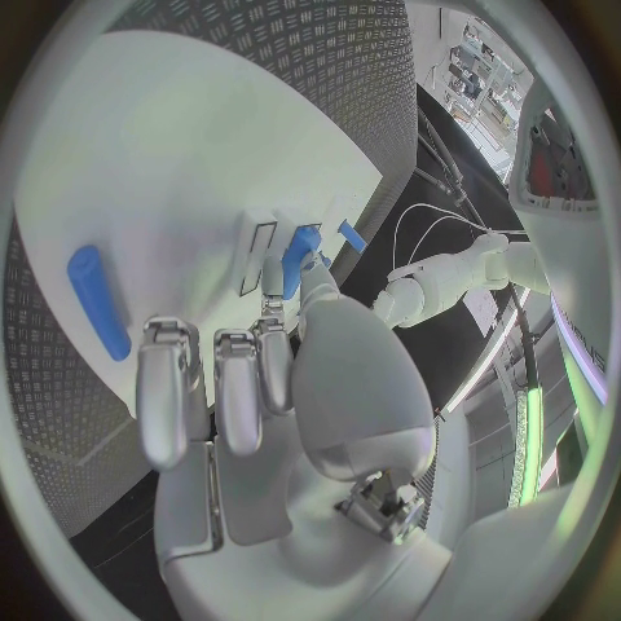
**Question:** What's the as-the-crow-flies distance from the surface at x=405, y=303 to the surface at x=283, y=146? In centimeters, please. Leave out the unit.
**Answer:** 33.1

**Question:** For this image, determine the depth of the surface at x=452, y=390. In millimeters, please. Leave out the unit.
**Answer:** 847

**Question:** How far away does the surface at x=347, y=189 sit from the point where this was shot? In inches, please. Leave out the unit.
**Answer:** 7.7

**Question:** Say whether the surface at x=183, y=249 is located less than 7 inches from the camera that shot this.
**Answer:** Yep

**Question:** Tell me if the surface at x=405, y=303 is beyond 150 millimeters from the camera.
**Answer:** Yep

